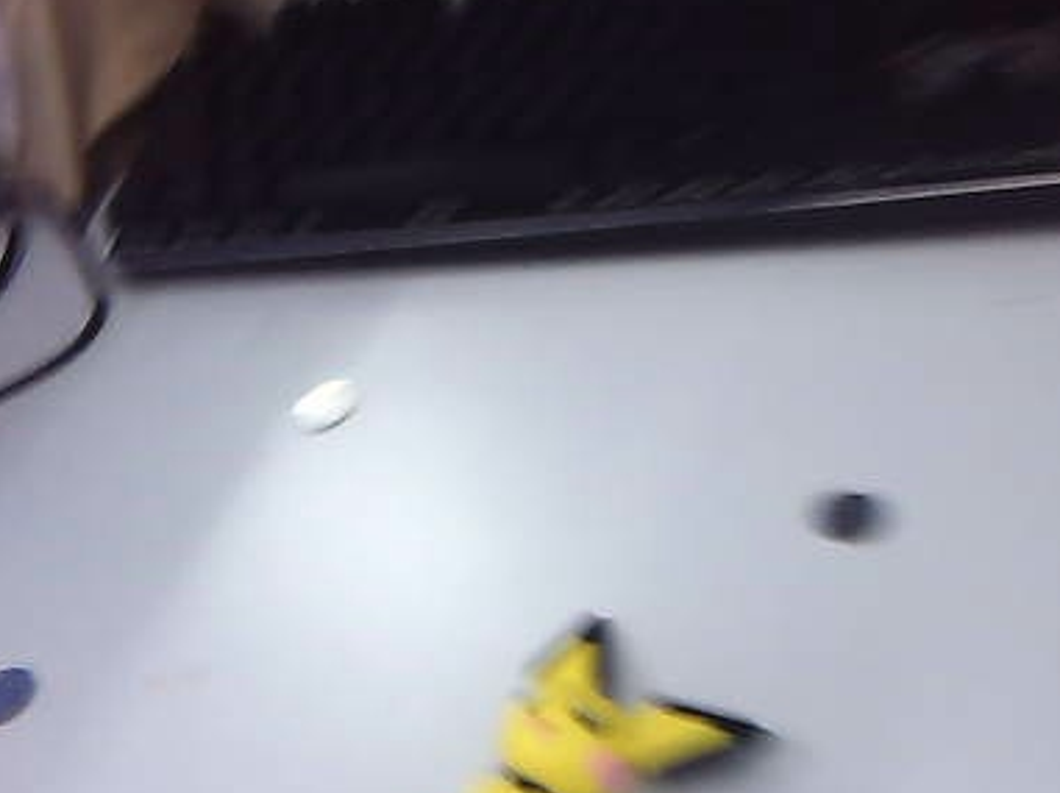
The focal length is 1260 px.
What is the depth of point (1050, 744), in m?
0.299
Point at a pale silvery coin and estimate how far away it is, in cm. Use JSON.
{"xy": [326, 407], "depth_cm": 42.5}
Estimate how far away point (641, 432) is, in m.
0.389
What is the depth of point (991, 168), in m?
0.392
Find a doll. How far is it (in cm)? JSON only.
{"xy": [571, 780], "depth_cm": 29.4}
